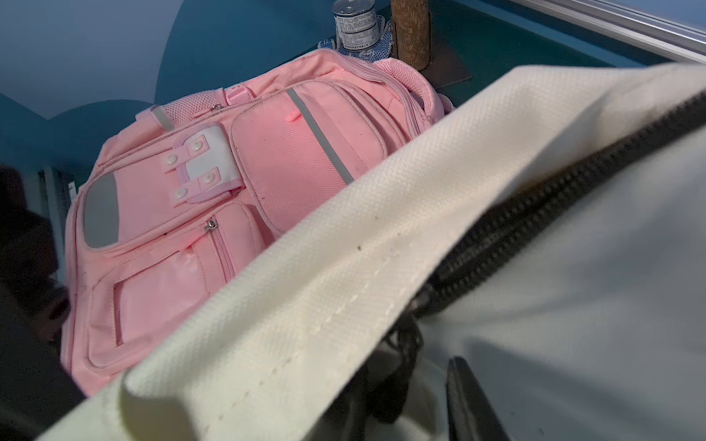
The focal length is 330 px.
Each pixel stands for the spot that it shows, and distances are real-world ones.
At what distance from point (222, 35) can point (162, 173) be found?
11.04 inches

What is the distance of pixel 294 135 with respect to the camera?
43.3 cm

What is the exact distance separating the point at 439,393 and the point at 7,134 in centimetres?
72.4

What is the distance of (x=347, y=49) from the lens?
61.2cm

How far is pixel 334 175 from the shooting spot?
383 mm

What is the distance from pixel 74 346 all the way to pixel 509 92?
1.457 feet

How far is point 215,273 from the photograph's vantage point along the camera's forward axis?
359 mm

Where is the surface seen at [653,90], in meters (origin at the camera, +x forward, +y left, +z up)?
(0.078, -0.082, 0.033)

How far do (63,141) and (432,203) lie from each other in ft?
2.37

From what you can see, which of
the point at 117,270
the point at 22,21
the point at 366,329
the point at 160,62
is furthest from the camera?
the point at 160,62

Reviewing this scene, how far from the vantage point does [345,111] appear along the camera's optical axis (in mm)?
425

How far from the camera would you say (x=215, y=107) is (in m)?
0.52

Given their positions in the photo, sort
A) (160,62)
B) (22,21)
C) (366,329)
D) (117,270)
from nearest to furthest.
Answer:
(366,329) < (117,270) < (22,21) < (160,62)

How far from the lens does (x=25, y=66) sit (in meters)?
0.52

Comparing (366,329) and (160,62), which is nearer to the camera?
(366,329)

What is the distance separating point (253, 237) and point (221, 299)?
295 mm

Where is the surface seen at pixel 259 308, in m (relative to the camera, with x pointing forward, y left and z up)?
(0.083, 0.021, -0.019)

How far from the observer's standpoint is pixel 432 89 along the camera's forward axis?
1.337 feet

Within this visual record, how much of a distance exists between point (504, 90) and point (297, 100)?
422 mm

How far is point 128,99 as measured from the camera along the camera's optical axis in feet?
1.98

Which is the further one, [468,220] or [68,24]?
[68,24]

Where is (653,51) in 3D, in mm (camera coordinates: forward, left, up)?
(384, -409, 214)

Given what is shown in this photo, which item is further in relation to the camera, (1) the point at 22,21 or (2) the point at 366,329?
(1) the point at 22,21
